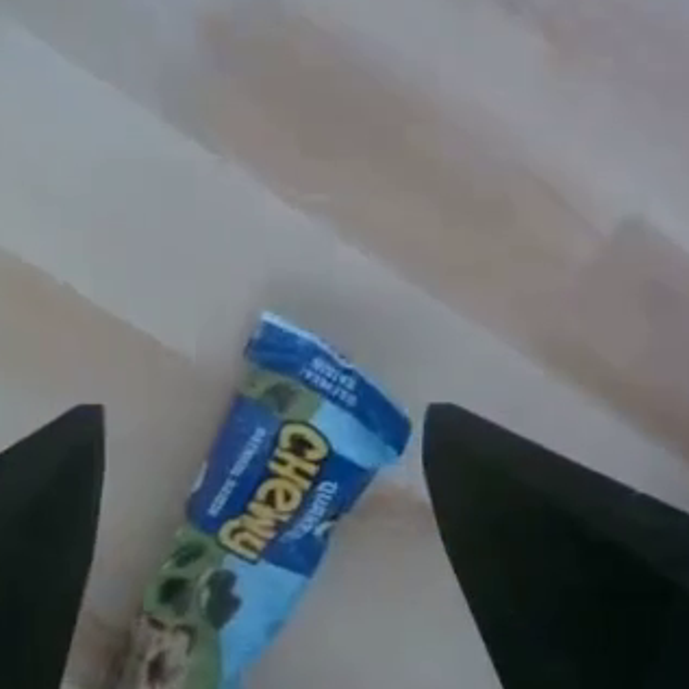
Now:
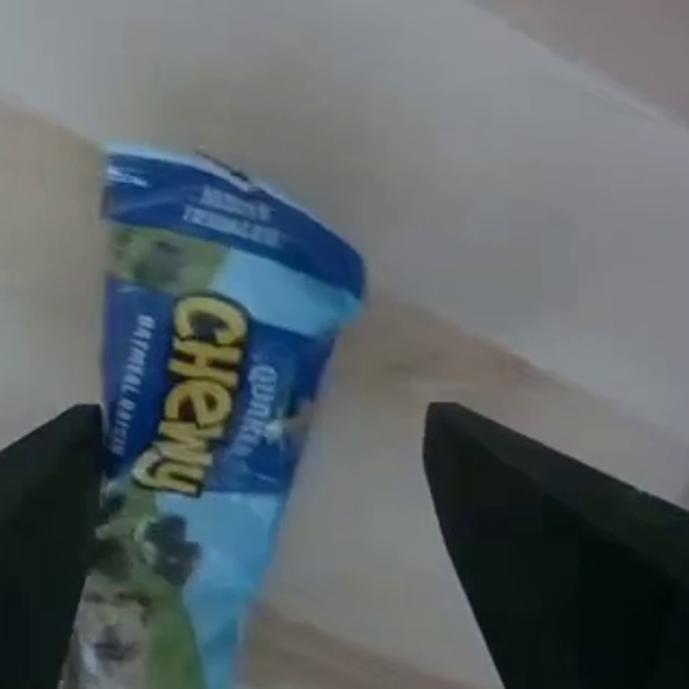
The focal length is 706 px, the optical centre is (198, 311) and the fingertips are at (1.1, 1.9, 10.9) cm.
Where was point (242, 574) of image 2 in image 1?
[262, 631]
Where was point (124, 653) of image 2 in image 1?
[167, 675]
